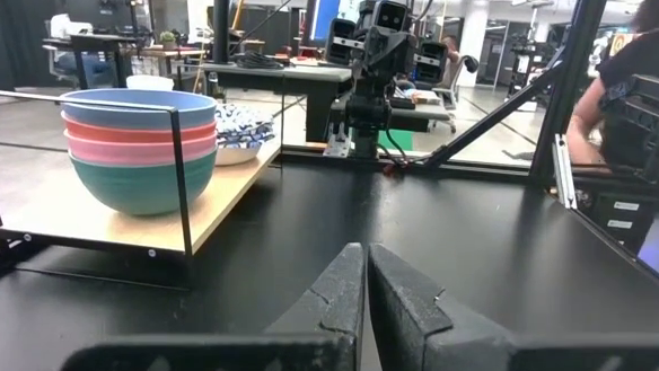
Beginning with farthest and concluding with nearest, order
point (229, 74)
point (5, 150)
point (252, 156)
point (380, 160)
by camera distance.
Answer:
point (5, 150) > point (229, 74) > point (380, 160) > point (252, 156)

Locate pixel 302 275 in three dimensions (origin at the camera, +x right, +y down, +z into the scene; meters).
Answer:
(-0.029, 0.100, 0.401)

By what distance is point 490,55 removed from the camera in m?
4.042

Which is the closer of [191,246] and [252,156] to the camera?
[191,246]

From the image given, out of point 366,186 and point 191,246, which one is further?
point 366,186

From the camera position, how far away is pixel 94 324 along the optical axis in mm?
319

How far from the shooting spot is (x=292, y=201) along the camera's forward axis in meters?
0.582

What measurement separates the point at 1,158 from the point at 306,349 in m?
4.118

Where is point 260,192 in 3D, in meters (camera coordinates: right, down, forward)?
(-0.115, 0.012, 0.609)

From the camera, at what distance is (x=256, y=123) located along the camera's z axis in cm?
56.8

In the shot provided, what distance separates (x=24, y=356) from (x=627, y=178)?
99.4 centimetres

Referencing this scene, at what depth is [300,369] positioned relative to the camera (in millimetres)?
35

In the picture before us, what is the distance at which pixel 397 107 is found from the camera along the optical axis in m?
1.122

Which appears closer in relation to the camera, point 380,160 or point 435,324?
point 435,324

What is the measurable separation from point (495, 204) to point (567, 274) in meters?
0.198

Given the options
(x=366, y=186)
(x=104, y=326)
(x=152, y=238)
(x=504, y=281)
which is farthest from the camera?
(x=366, y=186)

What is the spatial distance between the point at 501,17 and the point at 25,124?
533.5cm

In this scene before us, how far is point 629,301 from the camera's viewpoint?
387 millimetres

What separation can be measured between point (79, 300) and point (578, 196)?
2.806 feet

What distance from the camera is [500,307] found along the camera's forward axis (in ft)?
1.212

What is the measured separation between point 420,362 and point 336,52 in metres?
0.549

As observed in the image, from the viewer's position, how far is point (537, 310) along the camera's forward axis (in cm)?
36.7

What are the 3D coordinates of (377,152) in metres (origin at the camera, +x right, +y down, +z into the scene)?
(0.101, -0.068, 0.773)
